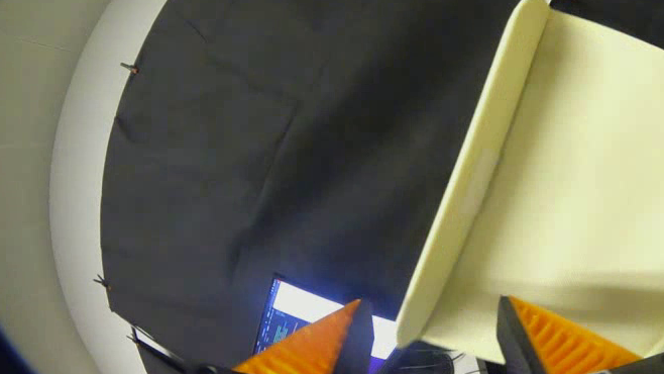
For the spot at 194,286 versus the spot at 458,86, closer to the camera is the spot at 458,86.
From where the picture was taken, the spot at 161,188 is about 39 in away.
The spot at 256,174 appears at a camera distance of 35 in.
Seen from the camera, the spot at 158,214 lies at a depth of 39 in.
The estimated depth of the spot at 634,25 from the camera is 19 in.
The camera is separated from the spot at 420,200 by 30 in.
